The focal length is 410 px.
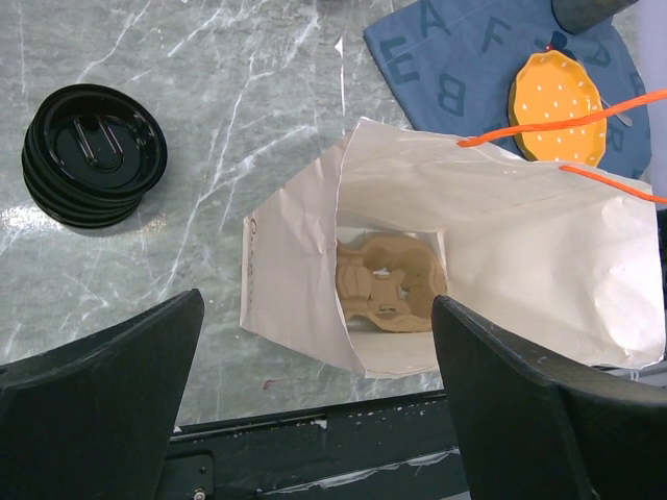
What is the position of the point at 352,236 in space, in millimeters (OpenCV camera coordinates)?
(22, -17, 445)

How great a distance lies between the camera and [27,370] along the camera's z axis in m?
0.076

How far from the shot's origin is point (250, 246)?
394 millimetres

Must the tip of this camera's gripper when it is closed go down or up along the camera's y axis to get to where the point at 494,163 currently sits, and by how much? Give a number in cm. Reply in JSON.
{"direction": "up", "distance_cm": 6.9}

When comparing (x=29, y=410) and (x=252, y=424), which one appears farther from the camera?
(x=252, y=424)

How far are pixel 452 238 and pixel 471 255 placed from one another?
36 millimetres

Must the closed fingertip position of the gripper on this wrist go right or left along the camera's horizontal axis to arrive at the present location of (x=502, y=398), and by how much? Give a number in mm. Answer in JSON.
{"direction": "right", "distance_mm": 42}

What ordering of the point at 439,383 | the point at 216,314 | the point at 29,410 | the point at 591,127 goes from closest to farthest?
the point at 29,410, the point at 216,314, the point at 439,383, the point at 591,127

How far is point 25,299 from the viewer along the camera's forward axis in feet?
1.135

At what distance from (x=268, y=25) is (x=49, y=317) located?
0.371m

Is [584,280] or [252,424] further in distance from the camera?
[252,424]

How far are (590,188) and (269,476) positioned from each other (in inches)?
15.13

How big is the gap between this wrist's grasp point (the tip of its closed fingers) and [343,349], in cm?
4.2

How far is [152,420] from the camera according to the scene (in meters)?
0.109

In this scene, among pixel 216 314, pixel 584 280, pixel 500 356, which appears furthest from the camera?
pixel 216 314

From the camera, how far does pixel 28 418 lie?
0.065m

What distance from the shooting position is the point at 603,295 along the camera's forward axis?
0.906ft

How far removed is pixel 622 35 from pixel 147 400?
3.099 ft

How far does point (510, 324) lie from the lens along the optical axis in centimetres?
35.1

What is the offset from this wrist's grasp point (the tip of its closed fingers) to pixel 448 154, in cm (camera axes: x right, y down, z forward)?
(7.1, -7.2, 7.7)

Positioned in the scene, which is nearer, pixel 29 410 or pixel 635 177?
pixel 29 410

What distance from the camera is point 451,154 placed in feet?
0.741

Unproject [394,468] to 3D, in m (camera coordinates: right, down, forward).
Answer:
(0.071, 0.247, 0.463)

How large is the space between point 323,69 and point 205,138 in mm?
165

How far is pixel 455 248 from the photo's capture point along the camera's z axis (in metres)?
0.434

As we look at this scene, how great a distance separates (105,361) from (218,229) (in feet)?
1.108

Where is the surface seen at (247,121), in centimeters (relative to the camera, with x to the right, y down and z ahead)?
(-9.0, -14.0, 43.5)
